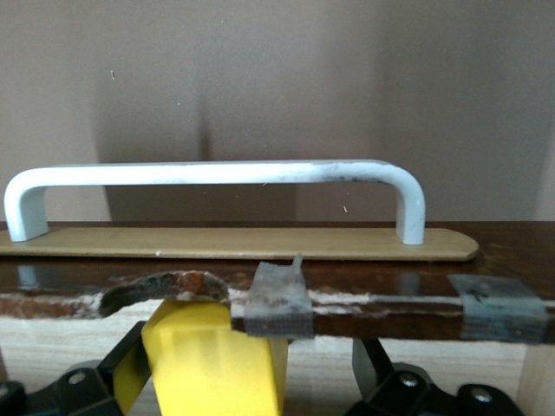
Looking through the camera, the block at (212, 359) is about 128 mm away.
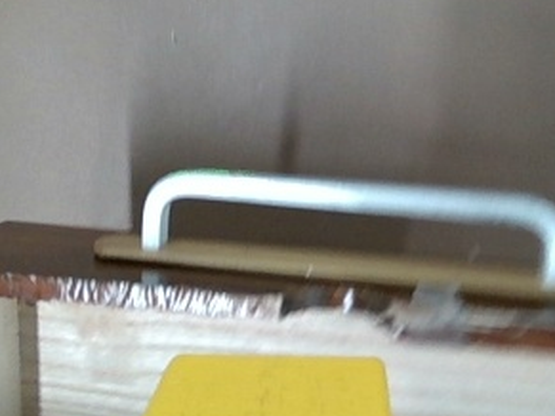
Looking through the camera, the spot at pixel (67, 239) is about 326 mm away.
